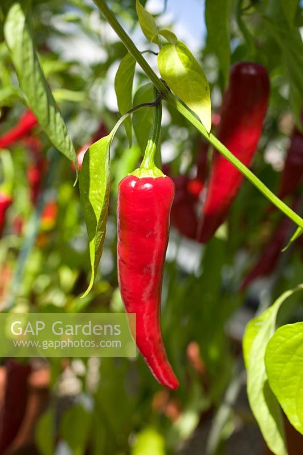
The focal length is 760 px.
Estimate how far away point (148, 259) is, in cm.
41.7
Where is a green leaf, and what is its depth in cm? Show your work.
Position in the image: (96, 198)
Endpoints: (86, 294), (97, 141)
Size in the image = √((97 − 86)² + (294 − 141)²) = 153 px
Physical size ≈ 8.0 cm
Depth = focal length × physical size ÷ size in the image = 760 × 8.0 ÷ 153 = 39.7 cm
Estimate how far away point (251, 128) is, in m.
0.51
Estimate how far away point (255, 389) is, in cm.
46.4
